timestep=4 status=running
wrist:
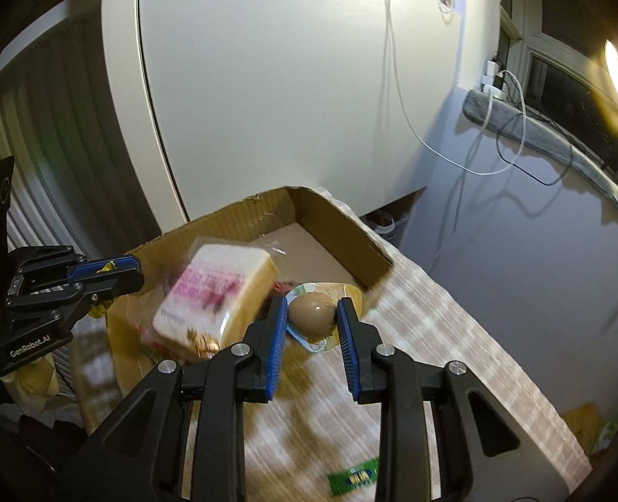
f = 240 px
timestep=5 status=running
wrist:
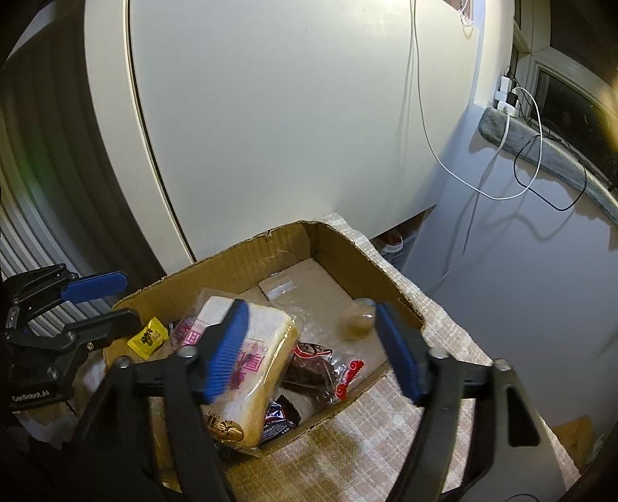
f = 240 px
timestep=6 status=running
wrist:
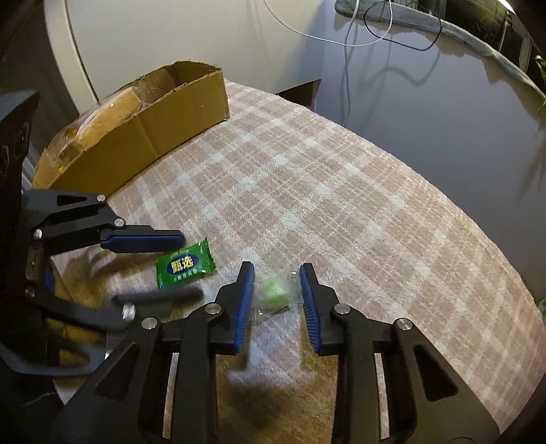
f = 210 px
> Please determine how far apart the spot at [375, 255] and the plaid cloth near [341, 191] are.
That's roughly 5.7 cm.
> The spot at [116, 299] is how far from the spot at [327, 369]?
Around 12.4 cm, point to point.
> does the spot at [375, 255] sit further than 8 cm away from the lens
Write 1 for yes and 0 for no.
1
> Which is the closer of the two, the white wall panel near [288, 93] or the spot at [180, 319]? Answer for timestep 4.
The spot at [180, 319], I think.
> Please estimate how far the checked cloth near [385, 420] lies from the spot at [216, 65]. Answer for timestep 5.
My estimate is 35.7 cm.
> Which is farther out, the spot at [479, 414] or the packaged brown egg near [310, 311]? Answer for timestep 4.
The packaged brown egg near [310, 311] is farther.
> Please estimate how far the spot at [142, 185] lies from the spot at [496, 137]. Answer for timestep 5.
roughly 64.3 cm
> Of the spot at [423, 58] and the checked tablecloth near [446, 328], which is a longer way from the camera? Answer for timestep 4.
That's the spot at [423, 58].
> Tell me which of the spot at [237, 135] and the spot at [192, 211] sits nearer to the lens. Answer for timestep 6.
The spot at [192, 211], I think.
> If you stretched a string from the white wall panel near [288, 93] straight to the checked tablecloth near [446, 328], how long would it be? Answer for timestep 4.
Best guess: 34.5 cm.
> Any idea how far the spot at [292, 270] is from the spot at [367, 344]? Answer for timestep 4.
About 19.7 cm, straight-line.
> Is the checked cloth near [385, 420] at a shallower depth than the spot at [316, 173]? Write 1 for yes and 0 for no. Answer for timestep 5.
1
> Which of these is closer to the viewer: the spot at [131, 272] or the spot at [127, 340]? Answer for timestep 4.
The spot at [131, 272] is nearer the lens.
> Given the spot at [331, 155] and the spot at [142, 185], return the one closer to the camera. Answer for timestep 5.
Should be the spot at [142, 185].
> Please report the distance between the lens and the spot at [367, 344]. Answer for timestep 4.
Depth: 8.3 cm.
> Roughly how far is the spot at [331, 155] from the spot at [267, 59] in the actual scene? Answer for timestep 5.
That's roughly 15.9 cm.
